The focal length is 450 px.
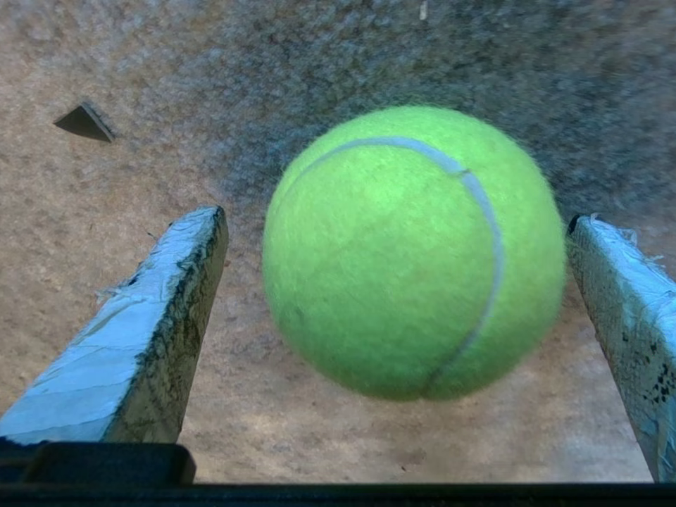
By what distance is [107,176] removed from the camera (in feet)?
0.54

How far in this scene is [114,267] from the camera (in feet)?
0.64

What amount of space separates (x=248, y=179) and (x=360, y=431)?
0.17 metres

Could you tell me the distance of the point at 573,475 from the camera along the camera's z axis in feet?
0.87

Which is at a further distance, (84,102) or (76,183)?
(76,183)

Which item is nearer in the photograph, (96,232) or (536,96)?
(536,96)

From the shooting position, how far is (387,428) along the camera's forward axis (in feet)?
0.85

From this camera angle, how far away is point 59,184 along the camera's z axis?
0.17m

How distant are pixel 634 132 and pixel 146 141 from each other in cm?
15.0

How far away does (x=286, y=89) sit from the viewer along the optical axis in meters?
0.13

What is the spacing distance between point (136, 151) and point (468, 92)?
108 mm

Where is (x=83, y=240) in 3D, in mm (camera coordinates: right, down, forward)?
(-102, -5, 187)

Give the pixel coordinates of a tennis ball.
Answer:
(414, 253)

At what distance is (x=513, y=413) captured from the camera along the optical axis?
231 mm

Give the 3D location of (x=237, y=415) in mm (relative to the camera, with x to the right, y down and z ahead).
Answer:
(-59, 95, 270)

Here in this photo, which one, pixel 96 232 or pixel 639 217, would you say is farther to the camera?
pixel 96 232

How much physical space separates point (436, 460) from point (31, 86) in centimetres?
27.2

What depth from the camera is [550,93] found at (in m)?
0.12
